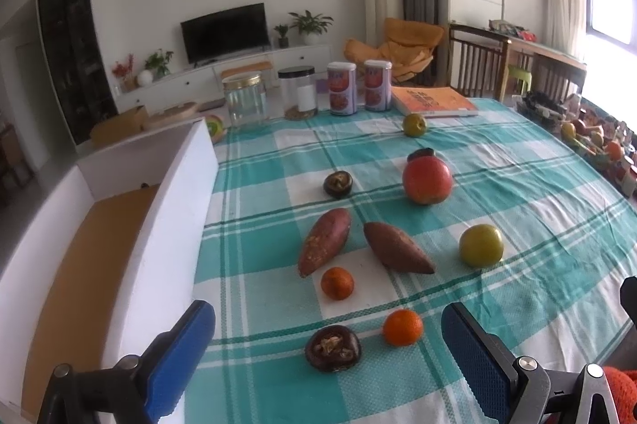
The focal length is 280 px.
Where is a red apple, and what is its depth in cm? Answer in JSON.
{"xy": [428, 181], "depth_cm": 32.3}
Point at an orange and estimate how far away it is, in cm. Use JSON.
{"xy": [403, 327], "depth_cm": 21.4}
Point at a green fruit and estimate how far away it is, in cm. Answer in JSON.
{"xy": [481, 242], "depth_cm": 25.9}
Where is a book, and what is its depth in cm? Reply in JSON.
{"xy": [433, 102], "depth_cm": 59.3}
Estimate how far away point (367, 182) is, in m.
0.406
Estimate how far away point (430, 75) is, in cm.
223.3
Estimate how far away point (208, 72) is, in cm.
226.7
